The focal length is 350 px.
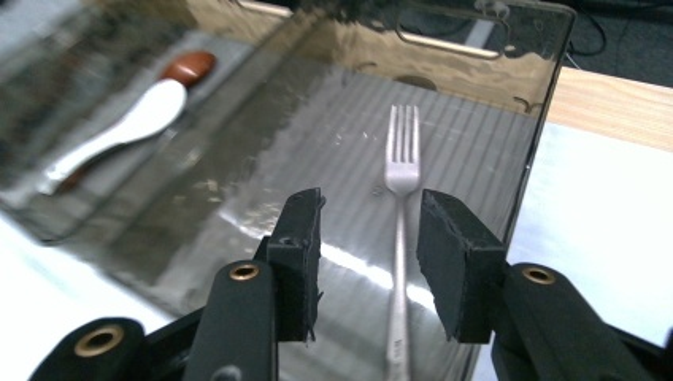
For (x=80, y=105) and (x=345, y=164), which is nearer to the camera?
(x=345, y=164)

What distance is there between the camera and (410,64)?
294 mm

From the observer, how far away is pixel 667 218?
0.678 ft

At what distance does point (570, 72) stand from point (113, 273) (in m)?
0.37

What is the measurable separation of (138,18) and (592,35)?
1.56 meters

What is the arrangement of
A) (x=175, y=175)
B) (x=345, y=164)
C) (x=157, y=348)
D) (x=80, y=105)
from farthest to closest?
(x=80, y=105) > (x=345, y=164) > (x=175, y=175) > (x=157, y=348)

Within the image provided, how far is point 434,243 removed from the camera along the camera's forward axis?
0.09m

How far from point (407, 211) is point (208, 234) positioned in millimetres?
129

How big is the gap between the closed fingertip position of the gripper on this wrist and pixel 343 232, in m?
0.12

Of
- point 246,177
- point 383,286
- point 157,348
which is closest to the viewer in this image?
point 157,348

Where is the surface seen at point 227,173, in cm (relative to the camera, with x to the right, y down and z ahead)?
(-6.6, -1.0, 21.0)

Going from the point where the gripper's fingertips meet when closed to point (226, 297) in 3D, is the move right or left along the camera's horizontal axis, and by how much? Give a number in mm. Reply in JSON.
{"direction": "left", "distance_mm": 29}

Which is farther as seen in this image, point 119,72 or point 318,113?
point 119,72

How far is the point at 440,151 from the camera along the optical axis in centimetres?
25.5

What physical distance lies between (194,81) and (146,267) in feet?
0.69

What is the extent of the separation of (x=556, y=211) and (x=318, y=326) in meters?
0.16

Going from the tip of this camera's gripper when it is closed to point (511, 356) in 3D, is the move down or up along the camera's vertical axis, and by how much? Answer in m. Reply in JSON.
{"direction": "down", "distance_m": 0.026}

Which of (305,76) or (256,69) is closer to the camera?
(256,69)

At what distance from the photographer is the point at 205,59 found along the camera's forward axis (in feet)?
1.09

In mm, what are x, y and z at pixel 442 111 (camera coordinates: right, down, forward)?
(85, -63, 276)

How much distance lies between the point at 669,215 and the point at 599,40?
143.9cm

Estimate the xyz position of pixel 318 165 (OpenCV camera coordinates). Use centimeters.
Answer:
(-1.3, -1.9, 26.0)

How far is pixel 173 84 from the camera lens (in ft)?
0.97

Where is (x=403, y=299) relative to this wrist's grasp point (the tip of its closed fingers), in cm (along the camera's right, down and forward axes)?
(3.0, 5.6, 8.7)

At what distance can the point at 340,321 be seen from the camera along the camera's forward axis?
199 mm

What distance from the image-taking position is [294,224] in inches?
3.21

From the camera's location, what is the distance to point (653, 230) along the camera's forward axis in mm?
204
